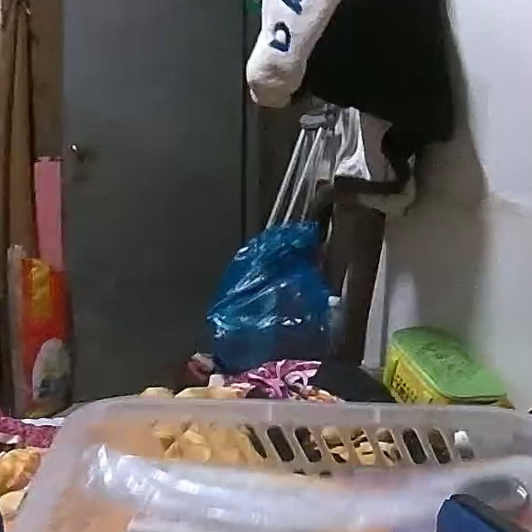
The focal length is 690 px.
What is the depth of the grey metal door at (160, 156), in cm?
277.9
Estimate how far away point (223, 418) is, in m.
0.391
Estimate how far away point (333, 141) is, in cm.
171.1
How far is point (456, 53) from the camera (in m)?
1.313
